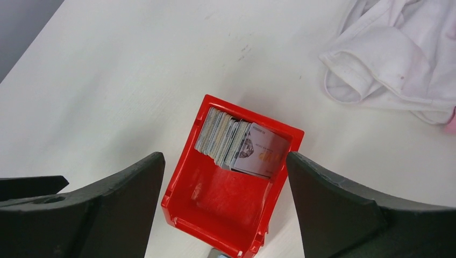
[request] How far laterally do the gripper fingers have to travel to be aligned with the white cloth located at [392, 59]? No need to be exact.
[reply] 17 cm to the right
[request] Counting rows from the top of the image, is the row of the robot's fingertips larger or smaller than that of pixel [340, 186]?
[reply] smaller
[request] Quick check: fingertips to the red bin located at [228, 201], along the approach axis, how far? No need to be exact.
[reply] about 5 cm
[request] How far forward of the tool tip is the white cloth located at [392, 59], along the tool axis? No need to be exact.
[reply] about 12 cm
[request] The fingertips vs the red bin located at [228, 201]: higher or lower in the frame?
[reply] higher
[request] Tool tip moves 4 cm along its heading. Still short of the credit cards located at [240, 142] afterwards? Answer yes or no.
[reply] yes
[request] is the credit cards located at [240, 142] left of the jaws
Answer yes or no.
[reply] no
